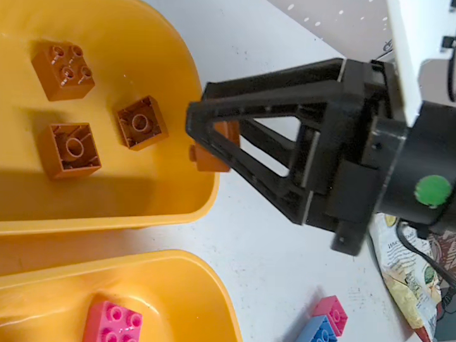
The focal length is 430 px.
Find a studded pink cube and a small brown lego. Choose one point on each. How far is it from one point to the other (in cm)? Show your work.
Studded pink cube: pixel (114, 325), depth ≈ 28.1 cm
Small brown lego: pixel (59, 64), depth ≈ 30.7 cm
Difference across the image ≈ 17.6 cm
Depth difference = 30.7 - 28.1 = 2.6 cm
Distance = √(difference across the image² + depth difference²) = √(17.6² + 2.6²) = 17.8 cm
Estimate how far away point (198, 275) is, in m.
0.295
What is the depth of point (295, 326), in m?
0.459
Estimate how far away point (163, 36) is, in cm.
34.1
